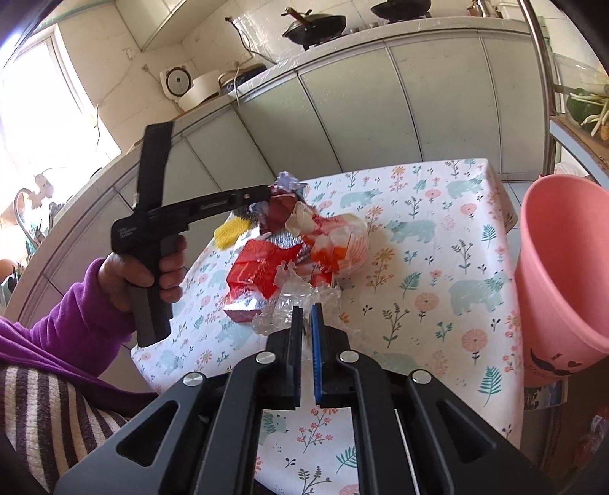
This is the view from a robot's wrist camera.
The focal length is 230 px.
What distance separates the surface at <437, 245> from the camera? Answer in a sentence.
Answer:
That's 22.8 cm.
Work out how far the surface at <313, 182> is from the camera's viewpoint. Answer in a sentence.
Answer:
The camera is 43.3 cm from the surface at <313, 182>.
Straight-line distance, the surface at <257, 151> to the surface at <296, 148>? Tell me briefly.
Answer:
Looks like 21.6 cm.
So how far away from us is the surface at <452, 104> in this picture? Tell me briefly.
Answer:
About 64.9 cm.
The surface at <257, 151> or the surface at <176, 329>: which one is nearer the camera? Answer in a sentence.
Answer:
The closer one is the surface at <176, 329>.
